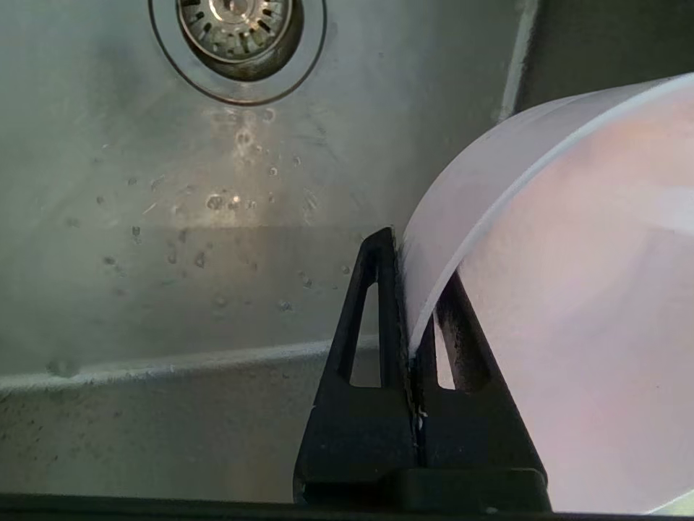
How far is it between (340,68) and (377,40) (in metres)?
0.04

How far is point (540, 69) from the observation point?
380 millimetres

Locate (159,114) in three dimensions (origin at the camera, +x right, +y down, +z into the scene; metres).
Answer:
(-0.127, -0.098, 0.316)

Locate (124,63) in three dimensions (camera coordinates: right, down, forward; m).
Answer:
(-0.142, -0.126, 0.298)

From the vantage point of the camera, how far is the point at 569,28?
1.158ft

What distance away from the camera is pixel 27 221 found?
30.7 cm

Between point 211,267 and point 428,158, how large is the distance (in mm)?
204

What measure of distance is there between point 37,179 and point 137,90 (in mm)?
86

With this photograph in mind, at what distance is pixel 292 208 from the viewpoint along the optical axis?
373mm

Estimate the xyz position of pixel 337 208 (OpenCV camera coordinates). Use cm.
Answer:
(-0.8, -4.2, 38.8)

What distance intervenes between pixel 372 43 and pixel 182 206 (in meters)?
0.19

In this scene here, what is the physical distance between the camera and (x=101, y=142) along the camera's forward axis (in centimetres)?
30.9

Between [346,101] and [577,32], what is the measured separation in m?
0.18

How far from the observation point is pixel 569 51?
35.6cm

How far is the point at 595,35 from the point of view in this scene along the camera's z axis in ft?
1.11

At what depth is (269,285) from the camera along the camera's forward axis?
0.39m

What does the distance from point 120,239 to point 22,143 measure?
0.271ft

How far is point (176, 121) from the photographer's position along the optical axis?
0.32m
